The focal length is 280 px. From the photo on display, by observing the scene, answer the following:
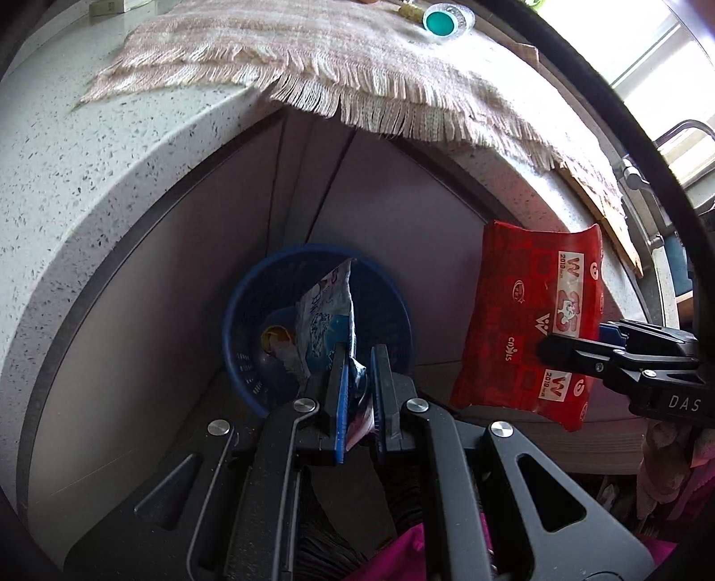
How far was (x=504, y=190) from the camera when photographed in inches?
7.09

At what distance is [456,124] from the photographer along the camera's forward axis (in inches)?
6.11

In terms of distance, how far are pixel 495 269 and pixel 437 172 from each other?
115mm

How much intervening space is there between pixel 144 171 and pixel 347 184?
0.241 meters

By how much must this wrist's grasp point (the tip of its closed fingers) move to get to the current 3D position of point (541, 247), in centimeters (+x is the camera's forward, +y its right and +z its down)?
(1.4, 11.5, -5.7)

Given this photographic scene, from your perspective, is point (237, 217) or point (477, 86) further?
point (237, 217)

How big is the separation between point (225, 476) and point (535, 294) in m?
0.174

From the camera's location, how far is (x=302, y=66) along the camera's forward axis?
4.70 inches

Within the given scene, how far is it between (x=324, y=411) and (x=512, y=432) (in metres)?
0.056

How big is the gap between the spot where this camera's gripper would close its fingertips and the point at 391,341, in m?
0.286

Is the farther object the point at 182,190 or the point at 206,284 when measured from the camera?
the point at 206,284

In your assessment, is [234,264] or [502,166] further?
[234,264]

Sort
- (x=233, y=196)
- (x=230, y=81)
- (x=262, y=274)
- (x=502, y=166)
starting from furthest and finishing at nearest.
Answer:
1. (x=262, y=274)
2. (x=233, y=196)
3. (x=502, y=166)
4. (x=230, y=81)

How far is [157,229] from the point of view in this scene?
0.141 metres

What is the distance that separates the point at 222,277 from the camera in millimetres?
322

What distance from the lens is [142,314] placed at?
17.5 cm

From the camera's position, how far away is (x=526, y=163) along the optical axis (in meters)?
0.175

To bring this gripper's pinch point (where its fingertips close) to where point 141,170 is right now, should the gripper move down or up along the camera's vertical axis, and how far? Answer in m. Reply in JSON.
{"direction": "up", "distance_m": 0.082}

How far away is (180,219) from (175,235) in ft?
0.044

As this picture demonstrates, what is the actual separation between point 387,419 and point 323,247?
0.993 ft

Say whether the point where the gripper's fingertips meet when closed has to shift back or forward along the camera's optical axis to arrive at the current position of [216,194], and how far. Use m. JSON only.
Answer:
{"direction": "forward", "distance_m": 0.056}

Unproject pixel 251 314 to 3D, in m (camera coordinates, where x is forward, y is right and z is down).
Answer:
(0.405, -0.166, 0.048)

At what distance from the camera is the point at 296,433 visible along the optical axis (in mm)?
67

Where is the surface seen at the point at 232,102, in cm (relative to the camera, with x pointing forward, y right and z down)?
(10.4, -6.2, -8.9)

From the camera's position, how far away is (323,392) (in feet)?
0.286

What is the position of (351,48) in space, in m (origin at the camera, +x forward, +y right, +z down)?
(0.139, -0.005, -0.162)

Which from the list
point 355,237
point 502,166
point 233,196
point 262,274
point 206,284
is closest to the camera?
point 502,166
